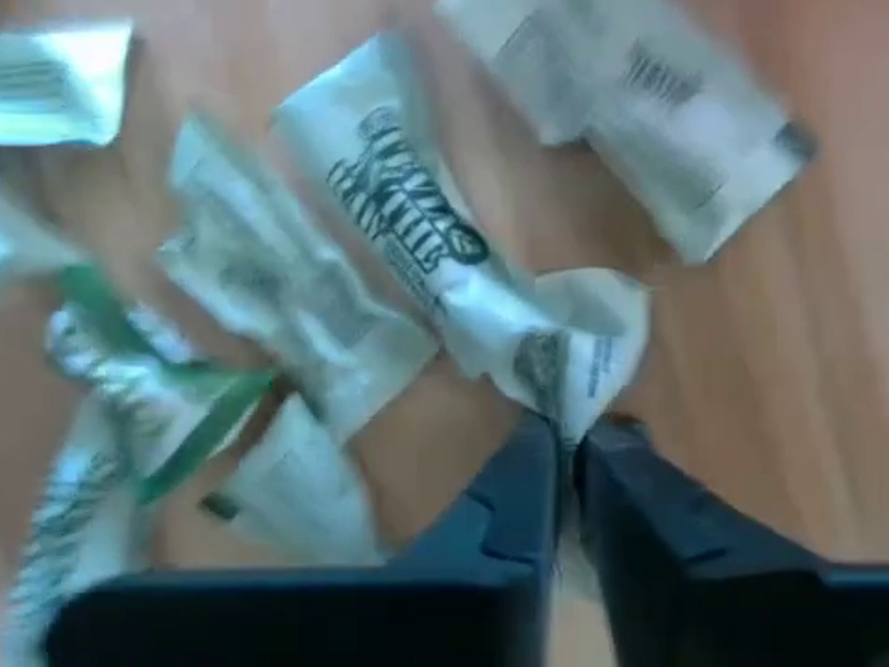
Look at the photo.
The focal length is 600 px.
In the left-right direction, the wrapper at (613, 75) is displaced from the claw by 0.6 cm right.
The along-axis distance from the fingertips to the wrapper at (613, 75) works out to 1.4 cm.
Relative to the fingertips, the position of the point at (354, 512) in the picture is lower.
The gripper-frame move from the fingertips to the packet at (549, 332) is 0.5 cm left, 2.0 cm up and 0.0 cm forward.
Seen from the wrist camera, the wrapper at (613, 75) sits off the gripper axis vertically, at 6.1 cm up.
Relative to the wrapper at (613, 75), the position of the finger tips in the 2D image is lower.
